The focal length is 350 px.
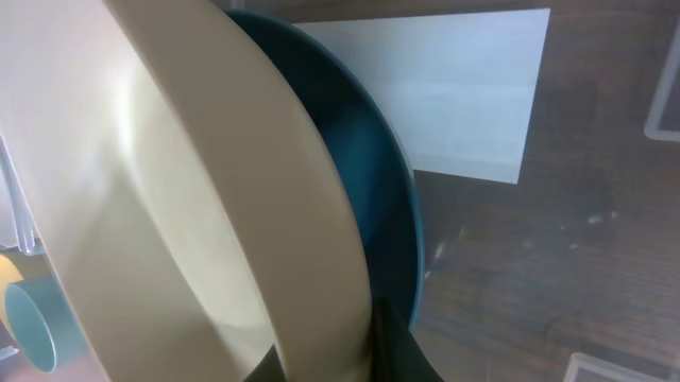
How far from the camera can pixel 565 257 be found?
0.500ft

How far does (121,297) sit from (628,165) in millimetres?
234

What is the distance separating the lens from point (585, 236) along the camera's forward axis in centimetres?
14.7

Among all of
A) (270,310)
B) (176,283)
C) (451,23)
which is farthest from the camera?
(176,283)

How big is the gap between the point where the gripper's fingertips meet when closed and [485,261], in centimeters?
10.5

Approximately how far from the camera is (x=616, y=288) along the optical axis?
0.478 ft

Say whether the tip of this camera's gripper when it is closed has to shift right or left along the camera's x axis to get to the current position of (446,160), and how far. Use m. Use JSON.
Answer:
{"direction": "right", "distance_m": 0.054}

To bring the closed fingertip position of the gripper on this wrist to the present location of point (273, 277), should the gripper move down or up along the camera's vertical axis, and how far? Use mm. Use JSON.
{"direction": "up", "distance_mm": 20}

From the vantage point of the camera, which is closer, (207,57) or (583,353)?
(207,57)

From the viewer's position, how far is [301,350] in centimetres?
6.1

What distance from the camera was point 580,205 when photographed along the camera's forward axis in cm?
14.6

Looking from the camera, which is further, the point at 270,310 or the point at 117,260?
the point at 117,260

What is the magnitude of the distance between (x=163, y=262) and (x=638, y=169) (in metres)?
0.217

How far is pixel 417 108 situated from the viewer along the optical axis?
16.9 cm

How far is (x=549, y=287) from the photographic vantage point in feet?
0.518

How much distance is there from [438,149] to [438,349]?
112 mm

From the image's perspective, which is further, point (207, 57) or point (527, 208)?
point (527, 208)

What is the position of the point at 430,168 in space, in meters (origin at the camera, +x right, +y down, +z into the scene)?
(0.047, -0.011, 0.172)

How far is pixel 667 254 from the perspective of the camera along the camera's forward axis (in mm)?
136

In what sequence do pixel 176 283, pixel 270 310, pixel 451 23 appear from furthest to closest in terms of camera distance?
pixel 176 283, pixel 451 23, pixel 270 310

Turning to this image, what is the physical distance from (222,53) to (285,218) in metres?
0.035

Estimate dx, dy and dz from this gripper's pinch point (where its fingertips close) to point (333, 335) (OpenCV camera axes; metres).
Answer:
(-0.001, -0.006, -0.027)

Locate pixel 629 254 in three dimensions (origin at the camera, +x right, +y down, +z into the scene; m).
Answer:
(0.121, 0.027, 0.141)

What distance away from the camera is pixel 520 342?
0.556ft

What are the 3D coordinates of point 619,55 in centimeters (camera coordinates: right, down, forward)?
(10.8, -5.1, 13.0)

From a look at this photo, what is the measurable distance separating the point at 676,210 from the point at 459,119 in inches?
3.51

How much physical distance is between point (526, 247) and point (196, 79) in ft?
0.515
